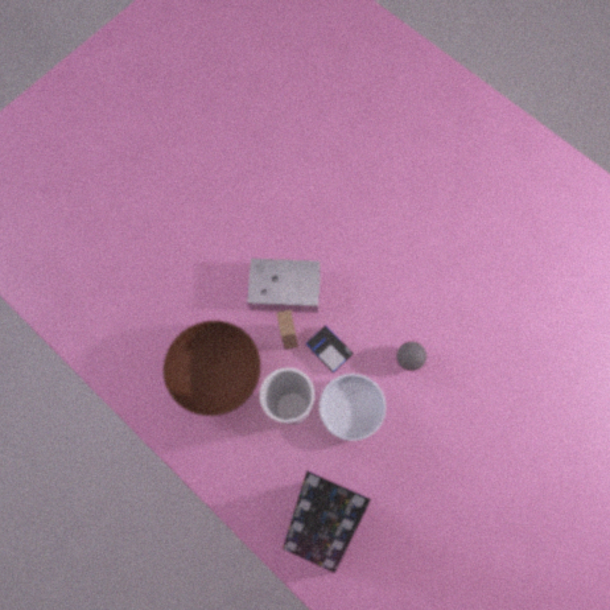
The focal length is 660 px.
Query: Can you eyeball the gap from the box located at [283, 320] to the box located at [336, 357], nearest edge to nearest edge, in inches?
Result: 0.4 inches
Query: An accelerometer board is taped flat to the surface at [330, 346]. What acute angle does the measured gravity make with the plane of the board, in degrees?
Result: 90°
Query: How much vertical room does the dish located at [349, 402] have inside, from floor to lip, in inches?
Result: 0.9 inches
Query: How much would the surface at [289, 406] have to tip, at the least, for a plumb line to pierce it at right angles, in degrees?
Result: 0°
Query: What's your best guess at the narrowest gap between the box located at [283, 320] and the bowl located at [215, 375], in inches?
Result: 1.4 inches
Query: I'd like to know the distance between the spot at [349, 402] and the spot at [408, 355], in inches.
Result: 4.2 inches
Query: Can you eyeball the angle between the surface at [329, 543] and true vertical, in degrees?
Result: 27°
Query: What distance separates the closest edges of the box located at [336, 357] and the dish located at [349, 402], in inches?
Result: 0.5 inches
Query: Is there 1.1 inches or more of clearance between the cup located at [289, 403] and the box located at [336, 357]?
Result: yep
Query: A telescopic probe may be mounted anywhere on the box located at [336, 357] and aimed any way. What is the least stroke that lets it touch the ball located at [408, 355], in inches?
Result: 2.4 inches
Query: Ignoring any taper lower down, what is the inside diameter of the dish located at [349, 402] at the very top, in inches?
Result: 3.4 inches
